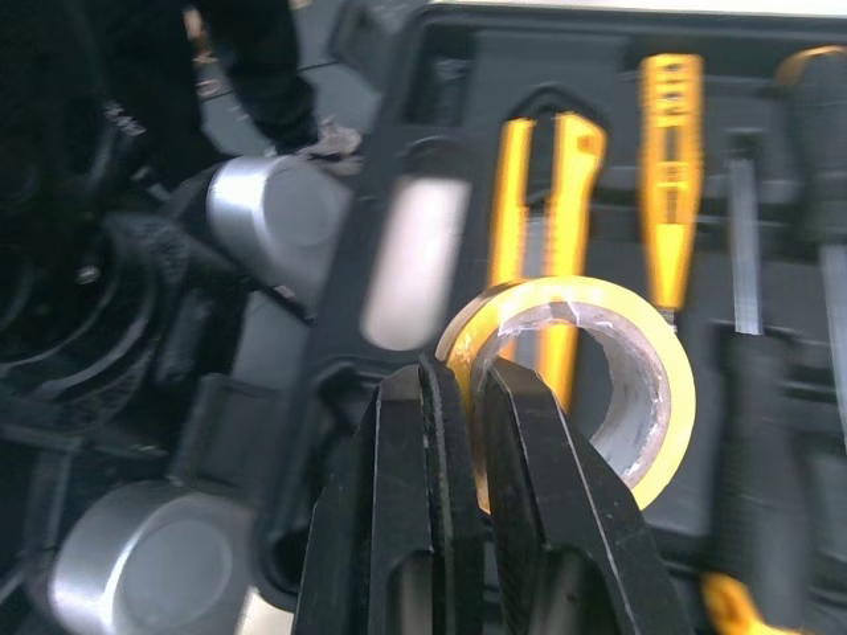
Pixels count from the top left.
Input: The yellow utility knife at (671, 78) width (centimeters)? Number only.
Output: 1.9
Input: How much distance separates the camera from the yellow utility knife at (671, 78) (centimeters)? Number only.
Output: 19.2
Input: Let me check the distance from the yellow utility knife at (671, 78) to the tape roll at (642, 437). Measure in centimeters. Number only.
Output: 15.8
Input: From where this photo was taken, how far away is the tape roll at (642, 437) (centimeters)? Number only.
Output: 9.2
